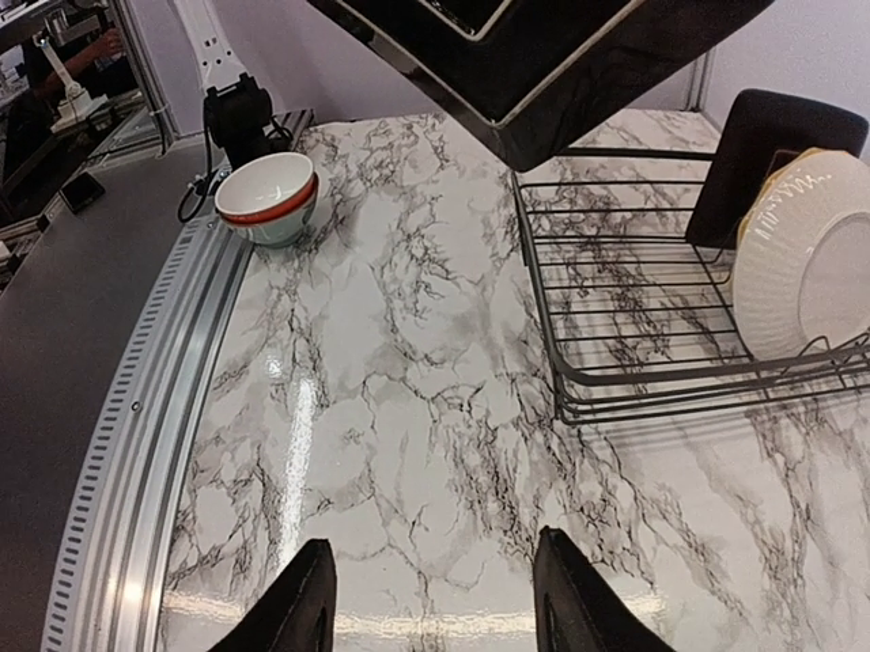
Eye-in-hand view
Moving straight along its axis, the tool tip reaches the level of the white bowl located at (802,268) after 19.7 centimetres.
Relative to my fingers, the dish rack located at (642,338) is on my right.
To center the white bowl located at (802,268) on the tool axis, the gripper moves 28.0 centimetres right and 0.4 centimetres up.
In the pointing direction, the distance still to close between the jaws and the dish rack is 28.5 centimetres.
